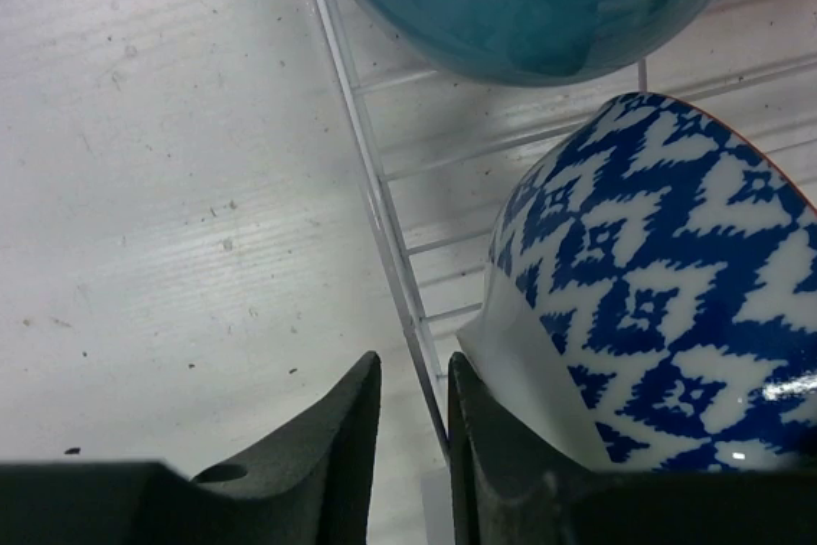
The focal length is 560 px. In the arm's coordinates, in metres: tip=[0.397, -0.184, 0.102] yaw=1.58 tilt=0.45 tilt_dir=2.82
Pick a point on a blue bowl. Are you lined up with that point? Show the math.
Blue bowl: at (532, 16)
Going straight down, the gripper lands at: (382, 263)
Offset right in the picture ≈ 0.028 m
Offset up in the picture ≈ 0.089 m
Picture right, in the arm's axes = (cos(yaw), sin(yaw)) = (cos(1.58), sin(1.58)) = (-0.009, 1.000)
Picture up, in the arm's axes = (-sin(yaw), cos(yaw)) = (-1.000, -0.009)
Move = offset right · picture right + offset up · picture up = 0.028 · (-0.009, 1.000) + 0.089 · (-1.000, -0.009) = (-0.089, 0.027) m
Goal = tip + move = (0.397, -0.184) + (-0.089, 0.027) = (0.308, -0.157) m
Length of the move = √((-0.089)² + 0.027²) = 0.093 m
Lined up (within 0.02 m)? 0.093 ≥ 0.02, so no
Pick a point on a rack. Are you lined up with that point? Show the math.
Rack: at (787, 56)
Going straight down, the gripper lands at: (382, 263)
Offset right in the picture ≈ 0.161 m
Offset up in the picture ≈ 0.081 m
Picture right, in the arm's axes = (cos(yaw), sin(yaw)) = (cos(1.58), sin(1.58)) = (-0.009, 1.000)
Picture up, in the arm's axes = (-sin(yaw), cos(yaw)) = (-1.000, -0.009)
Move = offset right · picture right + offset up · picture up = 0.161 · (-0.009, 1.000) + 0.081 · (-1.000, -0.009) = (-0.082, 0.160) m
Goal = tip + move = (0.397, -0.184) + (-0.082, 0.160) = (0.315, -0.024) m
Length of the move = √((-0.082)² + 0.160²) = 0.180 m
Lined up (within 0.02 m)? 0.180 ≥ 0.02, so no
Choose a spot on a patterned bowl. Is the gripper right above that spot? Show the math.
Patterned bowl: at (679, 320)
Going straight down, the gripper lands at: (382, 263)
Offset right in the picture ≈ 0.039 m
Offset up in the picture ≈ 0.043 m, ignoring height (the point only appears below the landing spot because of the viewpoint)
Picture right, in the arm's axes = (cos(yaw), sin(yaw)) = (cos(1.58), sin(1.58)) = (-0.009, 1.000)
Picture up, in the arm's axes = (-sin(yaw), cos(yaw)) = (-1.000, -0.009)
Move = offset right · picture right + offset up · picture up = 0.039 · (-0.009, 1.000) + 0.043 · (-1.000, -0.009) = (-0.043, 0.039) m
Goal = tip + move = (0.397, -0.184) + (-0.043, 0.039) = (0.354, -0.145) m
Length of the move = √((-0.043)² + 0.039²) = 0.058 m
Lined up (within 0.02 m)? 0.058 ≥ 0.02, so no
